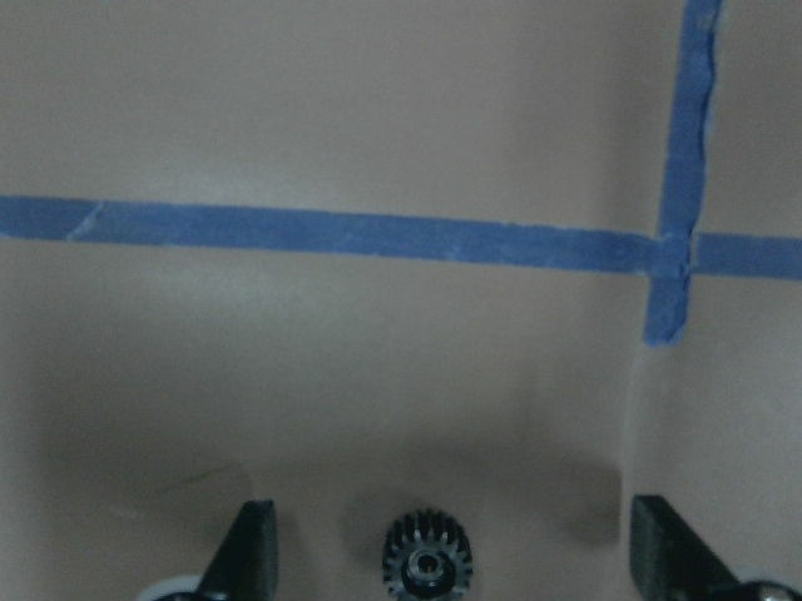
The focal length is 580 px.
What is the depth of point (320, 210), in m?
0.14
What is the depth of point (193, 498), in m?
0.15
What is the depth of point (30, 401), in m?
0.14
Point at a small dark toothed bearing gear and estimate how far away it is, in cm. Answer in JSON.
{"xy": [427, 557], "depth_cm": 14.3}
